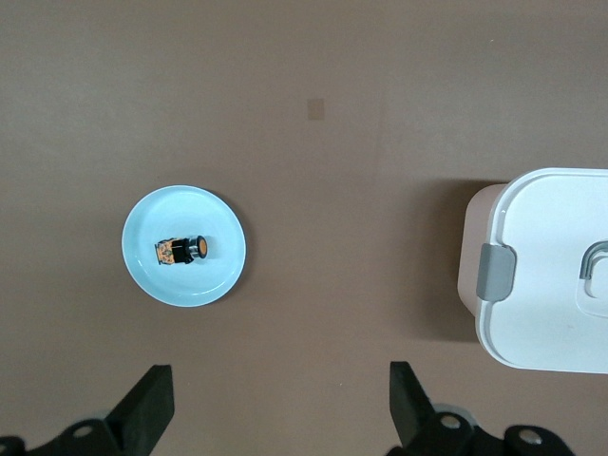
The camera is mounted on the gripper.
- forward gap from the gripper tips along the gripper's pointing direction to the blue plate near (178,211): 39.5 cm
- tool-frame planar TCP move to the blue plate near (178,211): left 18.4 cm / up 5.9 cm
